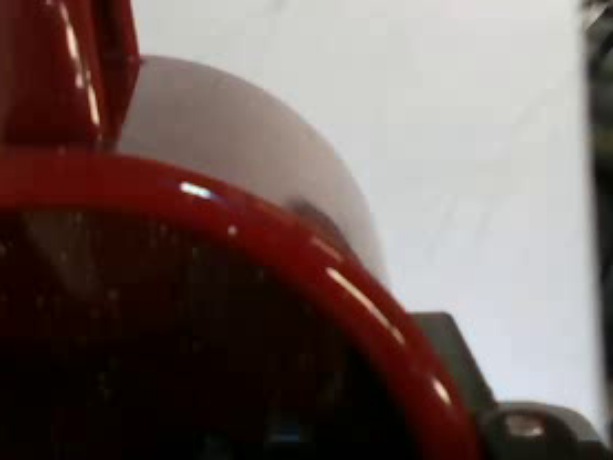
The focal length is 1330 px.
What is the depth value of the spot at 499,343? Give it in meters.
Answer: Approx. 0.428 m
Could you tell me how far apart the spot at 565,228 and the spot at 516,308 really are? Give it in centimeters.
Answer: Approx. 3.2 cm
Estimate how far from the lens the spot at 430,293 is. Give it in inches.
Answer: Approx. 16.9 in
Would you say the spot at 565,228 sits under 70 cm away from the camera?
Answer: Yes
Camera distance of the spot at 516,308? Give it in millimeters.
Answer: Approx. 432 mm
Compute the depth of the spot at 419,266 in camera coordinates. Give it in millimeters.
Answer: Approx. 432 mm
